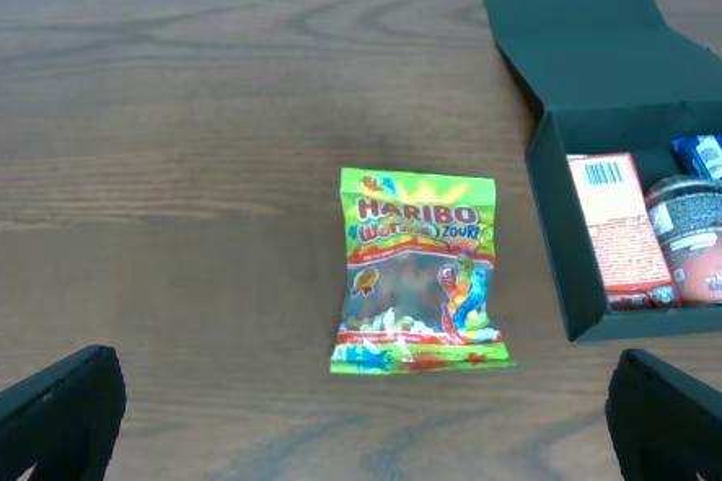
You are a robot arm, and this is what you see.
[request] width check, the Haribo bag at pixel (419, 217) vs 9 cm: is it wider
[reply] Yes
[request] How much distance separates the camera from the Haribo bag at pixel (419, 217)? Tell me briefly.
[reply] Maybe 46.2 cm.
